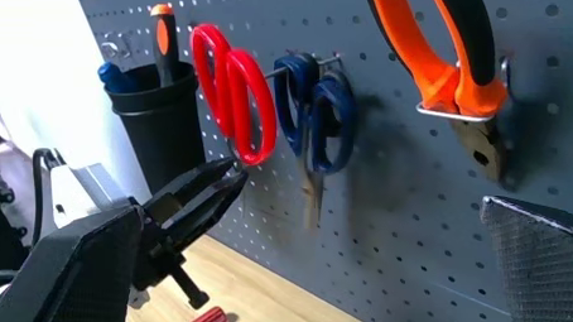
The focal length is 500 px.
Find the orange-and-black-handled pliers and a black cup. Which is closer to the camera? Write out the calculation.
Orange-and-black-handled pliers: pixel (470, 90), depth ~ 23.1 cm
Black cup: pixel (158, 115), depth ~ 42.6 cm
Depths: 23.1 < 42.6
Closer: orange-and-black-handled pliers
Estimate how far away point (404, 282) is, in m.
0.43
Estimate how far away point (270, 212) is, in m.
0.58
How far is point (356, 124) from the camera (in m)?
0.37
